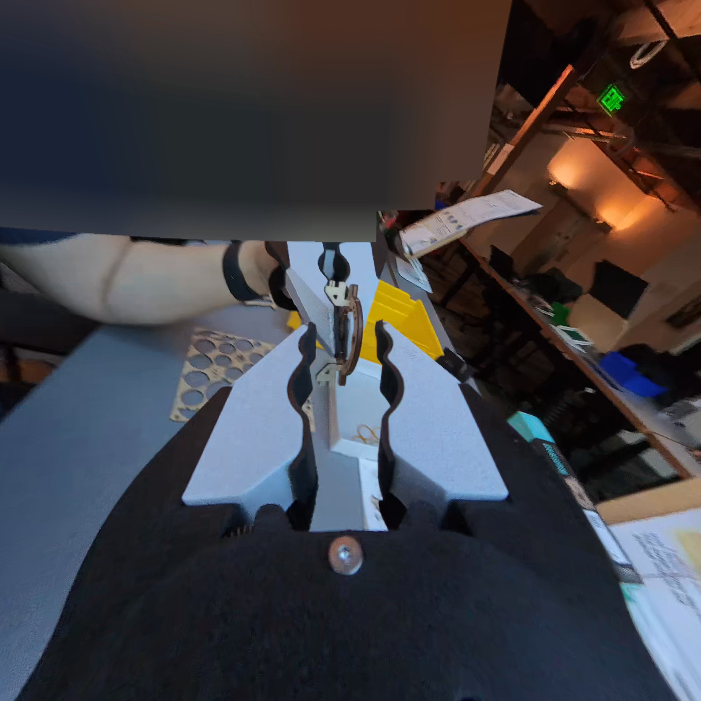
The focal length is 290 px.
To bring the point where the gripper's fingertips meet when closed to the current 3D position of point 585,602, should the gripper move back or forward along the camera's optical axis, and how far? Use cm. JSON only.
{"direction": "back", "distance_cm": 10.5}

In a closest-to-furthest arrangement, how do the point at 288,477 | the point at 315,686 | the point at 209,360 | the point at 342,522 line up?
the point at 315,686 → the point at 288,477 → the point at 342,522 → the point at 209,360

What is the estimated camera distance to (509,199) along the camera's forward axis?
109.4 centimetres

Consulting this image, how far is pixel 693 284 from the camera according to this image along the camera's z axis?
3.572m

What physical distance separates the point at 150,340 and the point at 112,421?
0.127m

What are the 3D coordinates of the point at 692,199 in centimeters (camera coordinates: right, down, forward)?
(562.5, -249.0, 483.8)

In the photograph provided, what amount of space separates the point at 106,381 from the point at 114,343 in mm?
60

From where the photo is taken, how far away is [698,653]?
0.254 m

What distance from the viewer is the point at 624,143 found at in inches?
179.36

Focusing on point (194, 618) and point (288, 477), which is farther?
point (288, 477)

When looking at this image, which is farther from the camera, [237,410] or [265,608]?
[237,410]

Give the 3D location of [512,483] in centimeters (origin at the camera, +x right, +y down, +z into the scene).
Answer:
(3.6, 3.0, 6.5)

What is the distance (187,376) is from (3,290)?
0.321 m

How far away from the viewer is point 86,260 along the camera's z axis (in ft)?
0.980

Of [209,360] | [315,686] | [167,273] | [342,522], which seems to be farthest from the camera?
[209,360]

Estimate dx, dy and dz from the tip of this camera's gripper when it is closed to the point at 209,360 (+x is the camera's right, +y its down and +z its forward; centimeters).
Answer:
(-20.1, 2.7, 26.8)

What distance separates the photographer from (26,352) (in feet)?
3.025

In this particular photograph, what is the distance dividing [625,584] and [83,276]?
591 mm

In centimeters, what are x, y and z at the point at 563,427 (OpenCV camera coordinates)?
(185.0, 67.2, 255.8)

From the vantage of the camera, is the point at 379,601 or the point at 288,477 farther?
the point at 288,477

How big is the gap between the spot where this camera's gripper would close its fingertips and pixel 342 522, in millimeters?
295

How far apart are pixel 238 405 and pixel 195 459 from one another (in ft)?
0.062

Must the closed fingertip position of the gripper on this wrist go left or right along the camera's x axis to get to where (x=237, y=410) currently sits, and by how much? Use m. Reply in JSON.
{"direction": "left", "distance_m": 0.031}

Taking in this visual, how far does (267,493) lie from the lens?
0.066m

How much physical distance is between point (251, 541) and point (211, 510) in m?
0.014

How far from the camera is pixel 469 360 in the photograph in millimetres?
2693

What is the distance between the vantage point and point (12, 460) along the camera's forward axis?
250 mm
